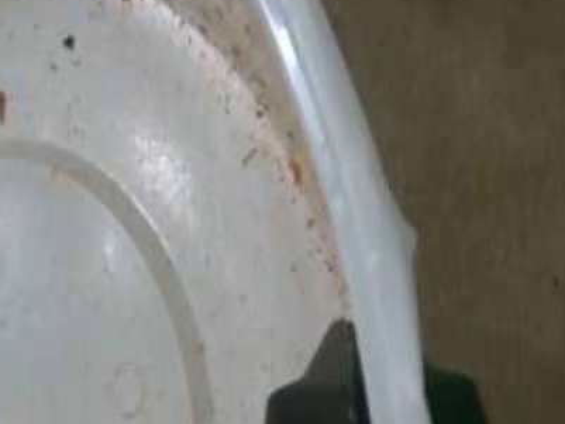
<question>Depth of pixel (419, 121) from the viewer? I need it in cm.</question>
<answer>about 76.4cm</answer>
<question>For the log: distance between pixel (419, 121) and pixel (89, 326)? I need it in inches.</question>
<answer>about 24.5in</answer>
